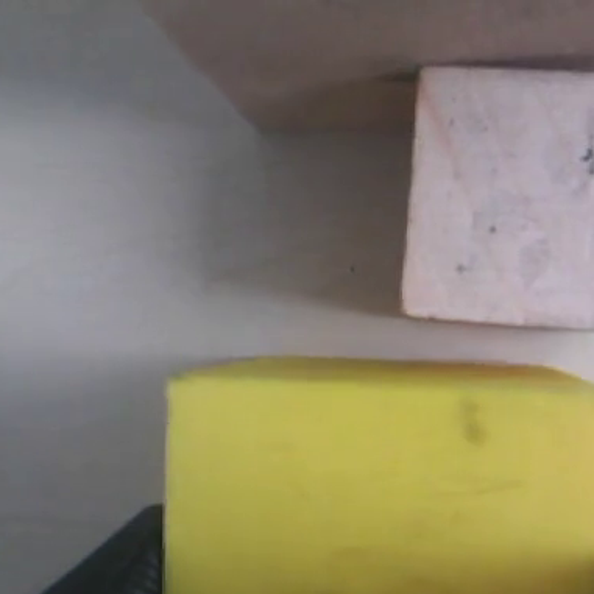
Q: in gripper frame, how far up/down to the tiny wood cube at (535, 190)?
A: up 2.1 inches
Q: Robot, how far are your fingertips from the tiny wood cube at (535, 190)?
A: around 2.5 inches
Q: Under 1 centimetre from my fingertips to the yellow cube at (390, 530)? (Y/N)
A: N
